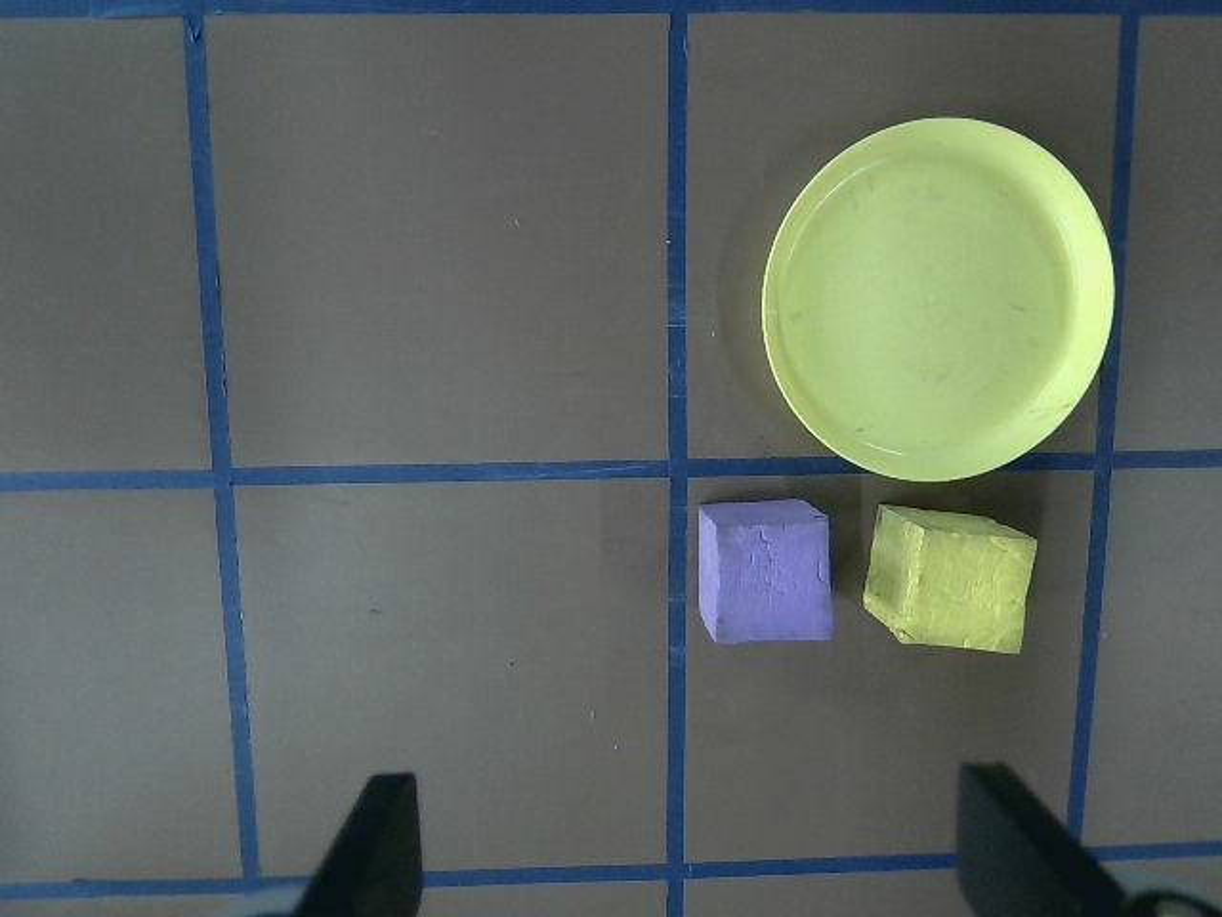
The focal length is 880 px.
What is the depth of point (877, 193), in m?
0.458
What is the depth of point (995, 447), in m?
0.470
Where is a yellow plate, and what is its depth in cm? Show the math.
Position in the image: (940, 298)
Edges: (937, 119), (937, 480)
Apparent size = 480 - 119 = 361 px
Real size ≈ 18.6 cm
Distance from the camera = focal length × real size / apparent size = 880 × 18.6 / 361 = 45.3 cm
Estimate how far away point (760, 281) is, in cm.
46.7
